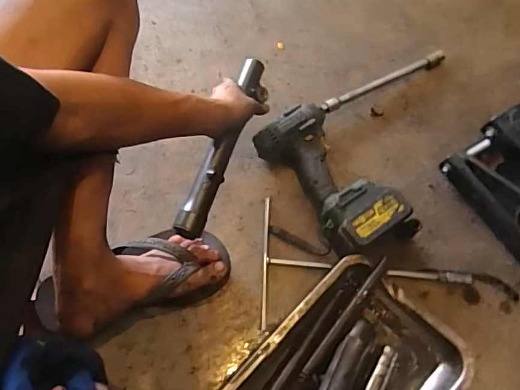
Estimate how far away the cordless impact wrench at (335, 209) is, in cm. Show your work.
Opposite edges: (283, 113), (384, 246)
Real size across the view: about 26.4 cm
Size in the image = sqrt((384 - 283)^2 + (246 - 113)^2) = 167 px
Focal length: about 440 px
Distance from the camera = focal length * real size / size in the image = 440 * 26.4 / 167 = 69.6 cm
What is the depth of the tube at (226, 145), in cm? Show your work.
Opposite edges: (261, 61), (183, 237)
Real size across the view: about 29.1 cm
Size in the image = sqrt((261 - 183)^2 + (237 - 61)^2) = 193 px
Distance from the camera = focal length * real size / size in the image = 440 * 29.1 / 193 = 66.3 cm
